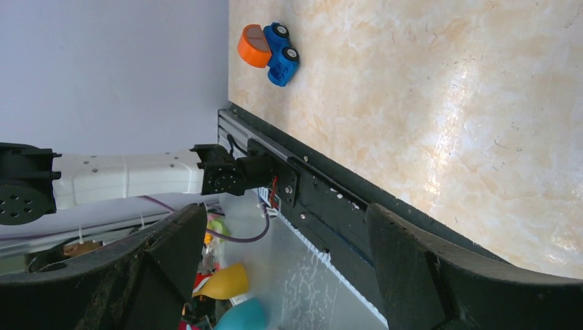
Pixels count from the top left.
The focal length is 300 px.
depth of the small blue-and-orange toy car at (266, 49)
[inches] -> 17.9 in
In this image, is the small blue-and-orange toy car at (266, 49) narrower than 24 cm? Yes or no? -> Yes
